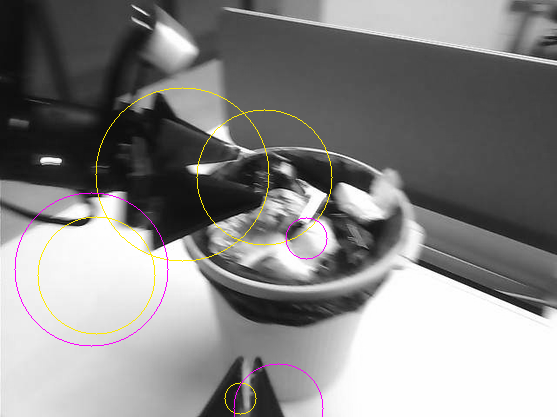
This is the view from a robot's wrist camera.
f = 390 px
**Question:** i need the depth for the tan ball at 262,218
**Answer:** Approximately 16.0 inches

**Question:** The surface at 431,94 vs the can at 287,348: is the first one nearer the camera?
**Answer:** No

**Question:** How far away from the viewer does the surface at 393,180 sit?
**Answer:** Approximately 17.2 inches

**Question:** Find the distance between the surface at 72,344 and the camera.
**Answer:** Approximately 23.4 inches

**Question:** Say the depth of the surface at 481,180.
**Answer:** Approximately 27.7 inches

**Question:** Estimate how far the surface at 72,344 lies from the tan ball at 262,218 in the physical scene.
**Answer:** Approximately 15.7 inches

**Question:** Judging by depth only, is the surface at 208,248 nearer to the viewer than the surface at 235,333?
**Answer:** Yes

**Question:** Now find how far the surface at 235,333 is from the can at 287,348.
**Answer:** Approximately 2.4 inches

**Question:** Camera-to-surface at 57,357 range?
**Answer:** Approximately 22.7 inches

